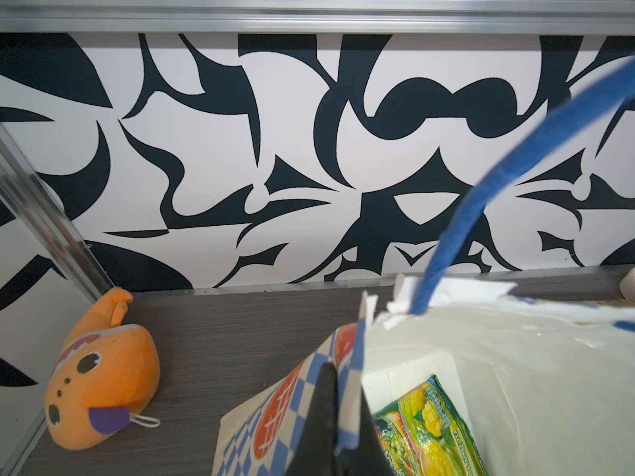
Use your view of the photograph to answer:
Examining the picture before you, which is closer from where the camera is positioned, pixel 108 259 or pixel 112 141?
pixel 112 141

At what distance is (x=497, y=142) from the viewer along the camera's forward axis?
0.408 m

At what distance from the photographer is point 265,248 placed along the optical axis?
51.2 cm

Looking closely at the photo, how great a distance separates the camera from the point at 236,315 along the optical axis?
48.2 cm

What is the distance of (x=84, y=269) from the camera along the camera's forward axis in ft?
1.627

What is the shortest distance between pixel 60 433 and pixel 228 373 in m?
0.177

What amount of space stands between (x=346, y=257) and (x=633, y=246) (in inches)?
26.27

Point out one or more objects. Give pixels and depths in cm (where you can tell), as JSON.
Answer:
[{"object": "paper bag", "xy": [563, 371]}, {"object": "green packet", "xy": [432, 429], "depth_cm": 29.6}]

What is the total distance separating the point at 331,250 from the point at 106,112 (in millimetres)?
389

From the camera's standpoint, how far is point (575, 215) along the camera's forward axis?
505mm

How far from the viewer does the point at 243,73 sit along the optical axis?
0.336 m

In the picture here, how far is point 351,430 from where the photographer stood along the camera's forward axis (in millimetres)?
65

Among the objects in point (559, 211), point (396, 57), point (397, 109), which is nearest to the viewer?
point (396, 57)

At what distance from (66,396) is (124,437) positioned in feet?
0.309

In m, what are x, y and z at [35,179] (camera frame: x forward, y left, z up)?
(0.411, 0.408, 0.081)

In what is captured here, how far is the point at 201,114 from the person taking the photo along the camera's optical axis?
1.192 feet

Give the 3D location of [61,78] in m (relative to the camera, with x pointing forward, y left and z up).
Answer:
(0.337, 0.311, 0.183)

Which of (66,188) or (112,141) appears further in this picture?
(66,188)
